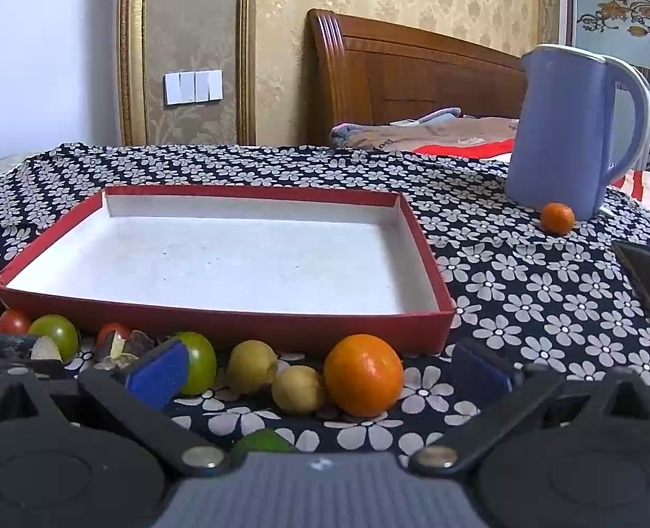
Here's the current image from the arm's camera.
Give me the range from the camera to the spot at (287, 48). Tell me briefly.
I'd say 46.5 inches.
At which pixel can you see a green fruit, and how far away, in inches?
(261, 441), 6.1 inches
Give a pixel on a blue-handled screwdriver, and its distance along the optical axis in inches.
This image doesn't seem to have a blue-handled screwdriver in it.
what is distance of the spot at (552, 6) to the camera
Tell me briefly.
Roughly 82.3 inches.
